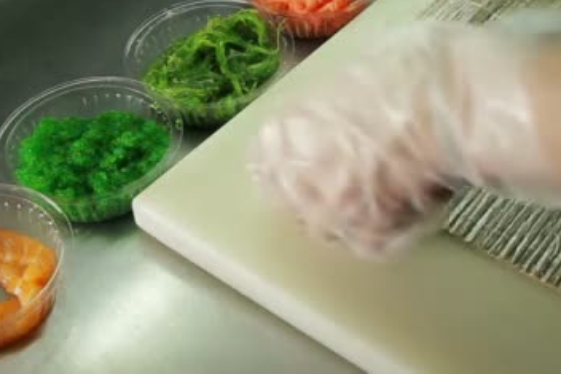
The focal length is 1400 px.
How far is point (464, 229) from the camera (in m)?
0.948
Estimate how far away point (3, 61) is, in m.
1.066
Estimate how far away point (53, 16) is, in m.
1.105
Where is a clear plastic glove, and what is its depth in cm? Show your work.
Position in the image: (408, 139)
Edge pixels: (262, 187), (526, 97)
Span in pixels = sqrt((526 - 262)**2 + (187 - 97)**2) = 279 px
Physical span ~ 15.7 cm
Depth = focal length * physical span / span in pixels = 1400 * 15.7 / 279 = 78.8 cm
